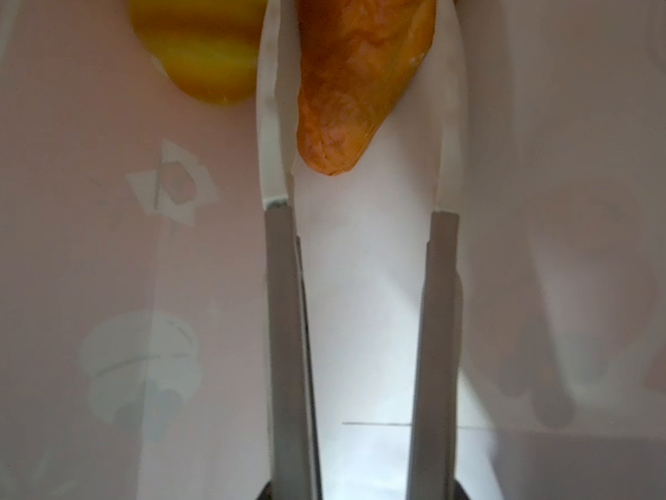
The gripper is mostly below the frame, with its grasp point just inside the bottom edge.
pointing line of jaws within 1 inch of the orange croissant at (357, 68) No.
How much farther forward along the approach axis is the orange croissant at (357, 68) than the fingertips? Something like 0.087 meters.
